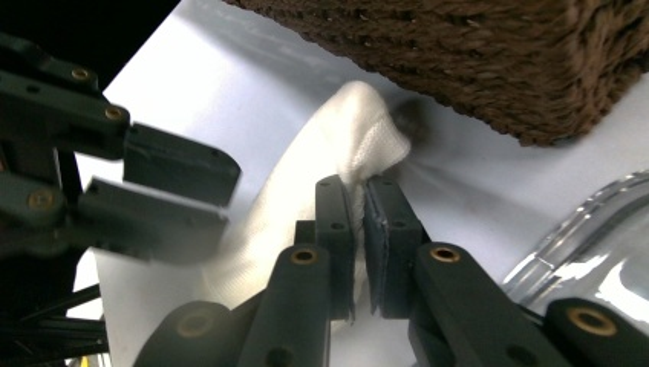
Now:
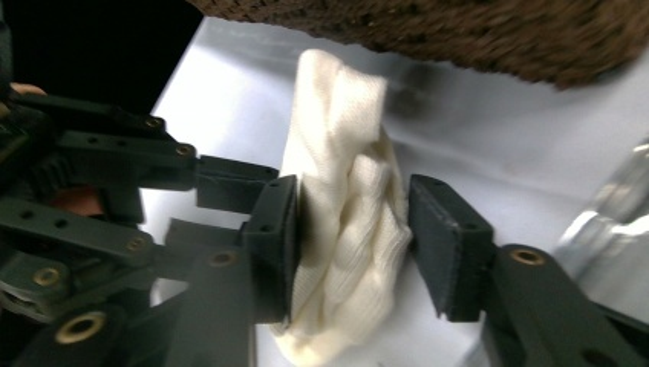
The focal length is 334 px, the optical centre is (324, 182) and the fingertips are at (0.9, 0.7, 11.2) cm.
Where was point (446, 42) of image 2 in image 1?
[435, 80]
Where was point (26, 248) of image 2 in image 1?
out of view
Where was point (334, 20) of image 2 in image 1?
[331, 32]
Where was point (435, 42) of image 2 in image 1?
[425, 77]
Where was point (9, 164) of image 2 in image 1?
out of view
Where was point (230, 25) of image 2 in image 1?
[217, 4]
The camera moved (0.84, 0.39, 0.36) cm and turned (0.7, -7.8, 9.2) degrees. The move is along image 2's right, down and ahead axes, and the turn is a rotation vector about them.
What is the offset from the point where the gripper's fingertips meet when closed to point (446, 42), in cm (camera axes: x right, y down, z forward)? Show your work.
Same point in image 1: (435, 80)
Lens distortion: small
Corrected for the turn = (435, 80) rotated by (-0.7, 7.8, -9.2) degrees = (469, 58)
Disparity in x = 469 - 446 = 23 px
Pixels from centre = 469 - 324 = 145 px
Depth = (focal length × move right - pixels from centre × move ahead) / disparity = (334 × 0.84 - 145 × 0.36) / 23 = (280.56 - 52.2) / 23 = 228.36 / 23 = 9.9 cm
Right of the camera = (x - centre x) × depth / focal length = (446 - 324) × 9.9 / 334 = 3.6 cm
Down from the camera = (y - centre y) × depth / focal length = (42 - 182) × 9.9 / 334 = -4.1 cm
Offset = (right, down, depth) - fingertips = (3.6, -4.1, 9.9) - (0.9, 0.7, 11.2) = (2.7, -4.8, -1.3) cm
Between the fingers? no
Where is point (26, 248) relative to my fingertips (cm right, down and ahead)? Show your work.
Same point in image 1: out of view, so can't triangulate
Depth by eye ≈ 9.5 cm
Right of the camera = (x - centre x) × depth / focal length = (26 - 324) × 9.5 / 334 = -8.5 cm
Down from the camera = (y - centre y) × depth / focal length = (248 - 182) × 9.5 / 334 = 1.9 cm
Offset = (right, down, depth) - fingertips = (-8.5, 1.9, 9.5) - (0.9, 0.7, 11.2) = (-9.4, 1.2, -1.7) cm
Between the fingers? no
